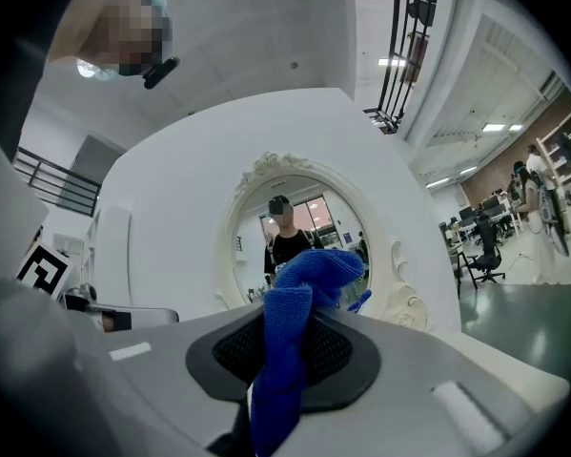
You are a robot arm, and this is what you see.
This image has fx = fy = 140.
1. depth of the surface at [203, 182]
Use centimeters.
The depth is 62.9 centimeters.
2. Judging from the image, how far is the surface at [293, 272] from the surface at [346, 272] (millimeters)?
Best guess: 37 millimeters.
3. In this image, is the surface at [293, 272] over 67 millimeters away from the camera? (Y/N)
Y
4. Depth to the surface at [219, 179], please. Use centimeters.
Looks like 60.3 centimeters.
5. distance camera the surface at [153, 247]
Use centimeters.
Somewhere near 62.9 centimeters.
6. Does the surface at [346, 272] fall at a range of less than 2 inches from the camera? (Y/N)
N
